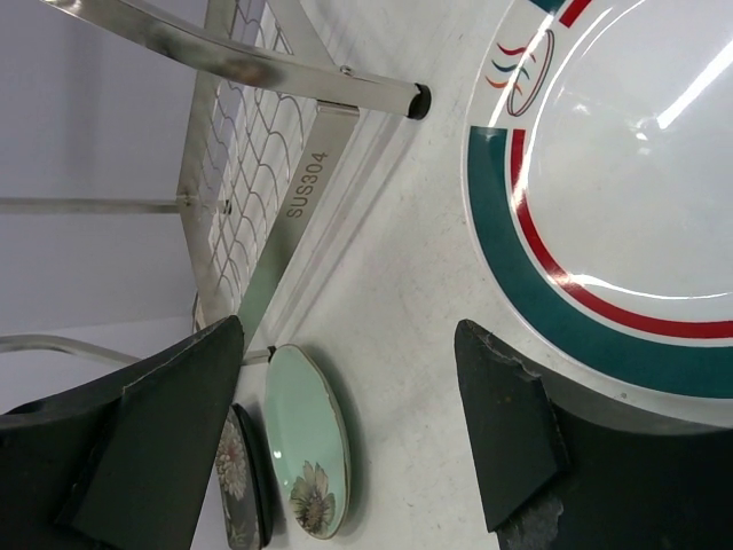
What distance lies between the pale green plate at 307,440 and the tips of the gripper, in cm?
38.0cm

